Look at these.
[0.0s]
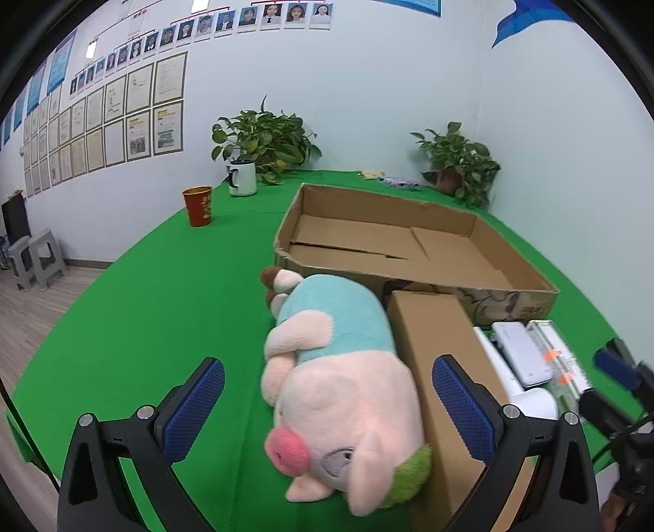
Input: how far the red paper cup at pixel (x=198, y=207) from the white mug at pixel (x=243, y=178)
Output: My estimate is 0.280 metres.
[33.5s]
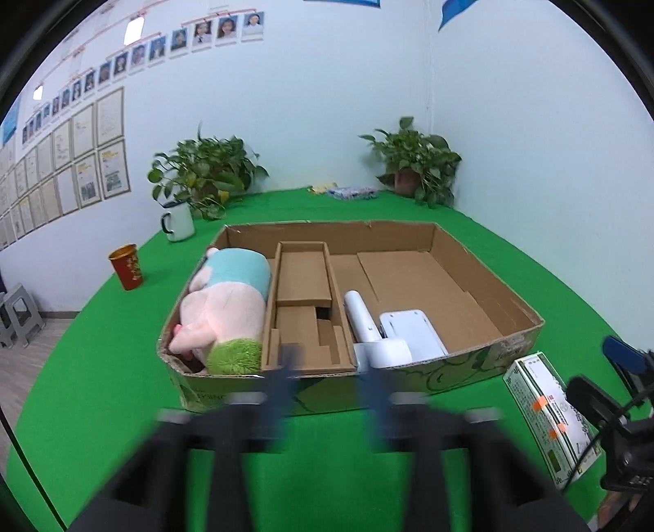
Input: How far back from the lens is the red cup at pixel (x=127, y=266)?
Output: Its depth is about 0.396 metres.
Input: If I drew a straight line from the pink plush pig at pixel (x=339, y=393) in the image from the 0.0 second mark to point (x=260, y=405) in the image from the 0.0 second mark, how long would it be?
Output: Around 0.110 metres.
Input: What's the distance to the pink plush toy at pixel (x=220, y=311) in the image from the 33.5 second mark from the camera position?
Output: About 0.224 metres.
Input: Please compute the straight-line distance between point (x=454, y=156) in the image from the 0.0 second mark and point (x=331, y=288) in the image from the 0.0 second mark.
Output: I get 1.109 metres.
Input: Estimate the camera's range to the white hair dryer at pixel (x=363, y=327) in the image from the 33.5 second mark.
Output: 0.286 metres.
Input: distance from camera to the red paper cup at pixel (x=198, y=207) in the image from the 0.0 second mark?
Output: Its depth is about 0.503 metres.
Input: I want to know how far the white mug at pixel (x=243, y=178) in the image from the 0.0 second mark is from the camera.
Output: The white mug at pixel (x=243, y=178) in the image from the 0.0 second mark sits about 0.731 metres away.
